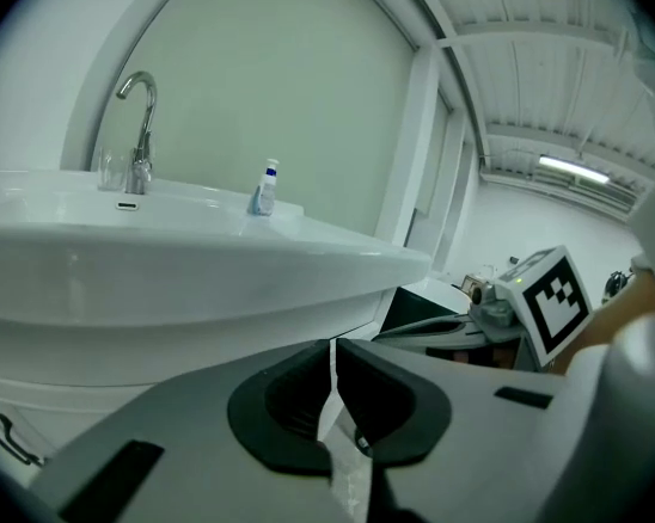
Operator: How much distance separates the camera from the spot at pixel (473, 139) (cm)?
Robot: The depth is 190.3 cm.
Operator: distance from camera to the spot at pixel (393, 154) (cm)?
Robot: The camera is 112.6 cm from the spot at pixel (393, 154).
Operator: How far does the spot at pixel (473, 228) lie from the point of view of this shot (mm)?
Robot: 3015 mm, roughly.
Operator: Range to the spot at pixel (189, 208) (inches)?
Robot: Approximately 14.3 in.
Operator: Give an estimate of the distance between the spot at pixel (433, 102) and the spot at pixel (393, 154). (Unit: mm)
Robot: That's roughly 625 mm.
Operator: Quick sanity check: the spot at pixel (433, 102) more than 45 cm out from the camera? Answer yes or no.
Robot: Yes
